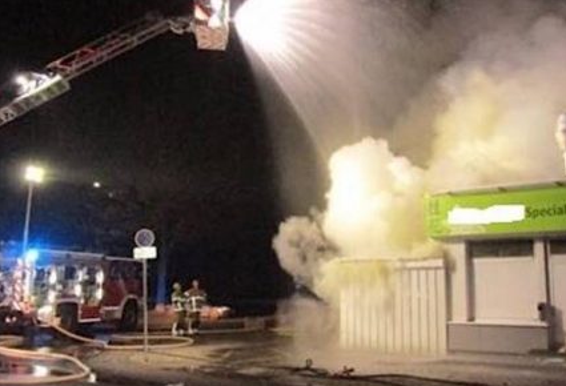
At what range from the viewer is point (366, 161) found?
67.5ft

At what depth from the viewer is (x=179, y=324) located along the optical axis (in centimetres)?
2264

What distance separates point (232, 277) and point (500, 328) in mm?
38261

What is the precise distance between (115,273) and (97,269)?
3.46 ft

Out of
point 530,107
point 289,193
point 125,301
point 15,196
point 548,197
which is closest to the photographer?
point 548,197

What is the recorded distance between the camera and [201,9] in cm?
1612

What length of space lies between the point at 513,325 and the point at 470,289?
1.30 metres

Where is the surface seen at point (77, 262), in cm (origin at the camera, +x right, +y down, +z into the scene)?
(-633, 215, 2348)

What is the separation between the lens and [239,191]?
44.9 metres

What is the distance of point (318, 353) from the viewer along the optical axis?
17127 millimetres

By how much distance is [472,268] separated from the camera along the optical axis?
16578mm

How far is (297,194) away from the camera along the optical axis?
4627cm

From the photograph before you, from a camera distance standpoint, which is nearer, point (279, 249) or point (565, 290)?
point (565, 290)

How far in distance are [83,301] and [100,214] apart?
19.2 metres

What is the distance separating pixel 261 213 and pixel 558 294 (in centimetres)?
3432

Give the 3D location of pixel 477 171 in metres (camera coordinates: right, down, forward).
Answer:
(5.20, -0.58, 19.45)

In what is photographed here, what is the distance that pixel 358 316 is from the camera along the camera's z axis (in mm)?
18441

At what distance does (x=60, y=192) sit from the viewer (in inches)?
1674

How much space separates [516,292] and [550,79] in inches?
302

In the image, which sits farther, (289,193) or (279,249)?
(289,193)

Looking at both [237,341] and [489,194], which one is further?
[237,341]

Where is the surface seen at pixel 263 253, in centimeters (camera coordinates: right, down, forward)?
(-138, 427, 5258)

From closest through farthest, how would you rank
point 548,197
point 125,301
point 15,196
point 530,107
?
point 548,197, point 530,107, point 125,301, point 15,196
